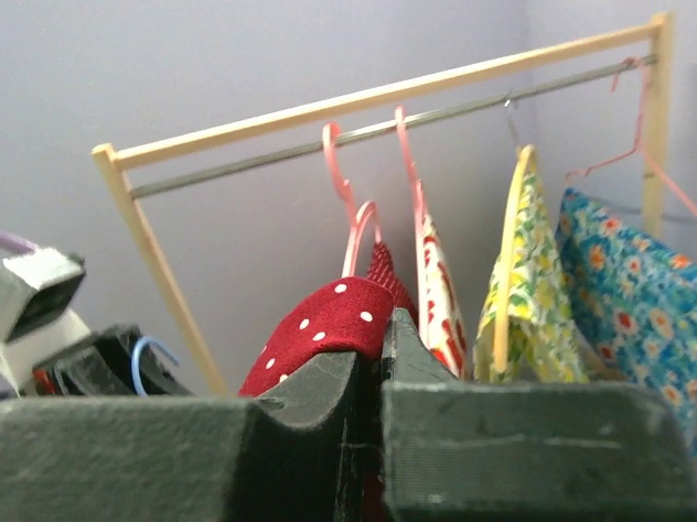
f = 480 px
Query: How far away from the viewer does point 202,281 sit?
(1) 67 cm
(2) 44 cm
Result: 1
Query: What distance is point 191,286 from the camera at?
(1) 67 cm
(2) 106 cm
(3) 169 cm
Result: 1
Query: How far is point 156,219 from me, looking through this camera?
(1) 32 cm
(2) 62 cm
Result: 2
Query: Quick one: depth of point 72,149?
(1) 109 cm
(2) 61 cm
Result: 2
